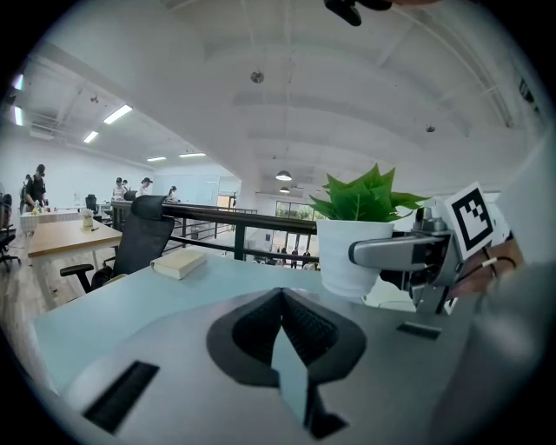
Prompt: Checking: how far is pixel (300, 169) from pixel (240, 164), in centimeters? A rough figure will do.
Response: 293 centimeters

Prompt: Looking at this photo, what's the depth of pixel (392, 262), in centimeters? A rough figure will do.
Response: 10 centimeters

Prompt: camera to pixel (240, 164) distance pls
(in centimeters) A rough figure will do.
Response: 424 centimeters

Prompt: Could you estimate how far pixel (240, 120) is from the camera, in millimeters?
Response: 3160 millimeters

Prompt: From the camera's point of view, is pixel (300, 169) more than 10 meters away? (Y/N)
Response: N

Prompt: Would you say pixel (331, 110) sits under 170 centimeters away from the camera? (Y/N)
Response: N

